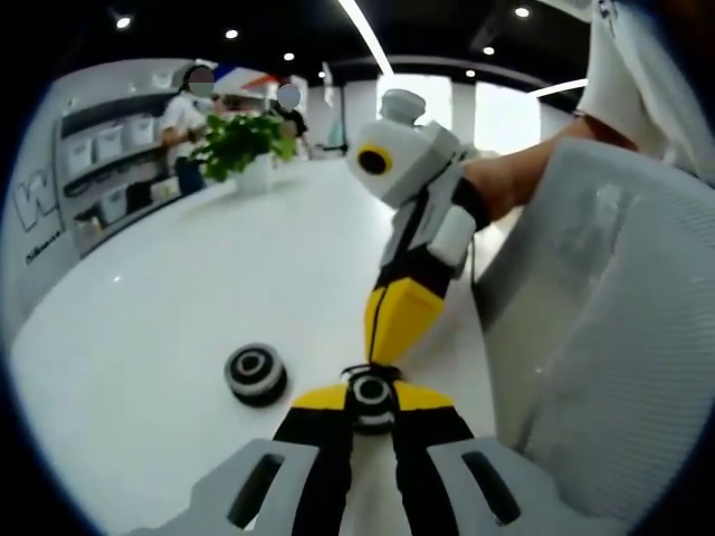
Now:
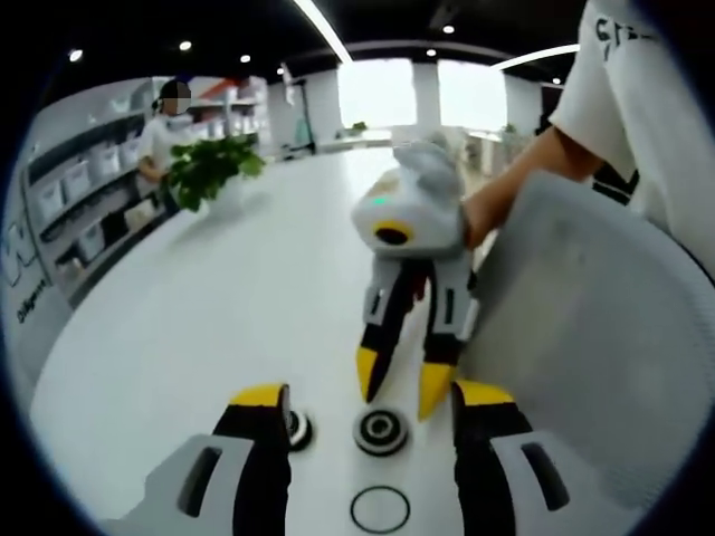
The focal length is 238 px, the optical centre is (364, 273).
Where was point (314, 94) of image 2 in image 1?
[352, 101]
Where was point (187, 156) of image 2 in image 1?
[220, 130]
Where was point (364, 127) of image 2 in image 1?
hidden
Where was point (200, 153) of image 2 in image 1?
[234, 126]
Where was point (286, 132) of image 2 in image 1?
[321, 132]
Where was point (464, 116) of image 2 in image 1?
[497, 140]
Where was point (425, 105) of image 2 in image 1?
[460, 126]
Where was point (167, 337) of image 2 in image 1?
[162, 281]
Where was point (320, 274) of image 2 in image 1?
[335, 240]
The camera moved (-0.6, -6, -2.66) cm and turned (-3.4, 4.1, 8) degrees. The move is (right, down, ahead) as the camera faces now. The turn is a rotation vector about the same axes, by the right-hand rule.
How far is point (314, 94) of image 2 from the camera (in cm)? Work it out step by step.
Match in image 1: (352, 101)
Lens distortion: too large to triangulate
Estimated depth ≈ 391.1 cm
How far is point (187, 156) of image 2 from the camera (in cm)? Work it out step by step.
Match in image 1: (220, 130)
Lens distortion: too large to triangulate
Estimated depth ≈ 53.8 cm
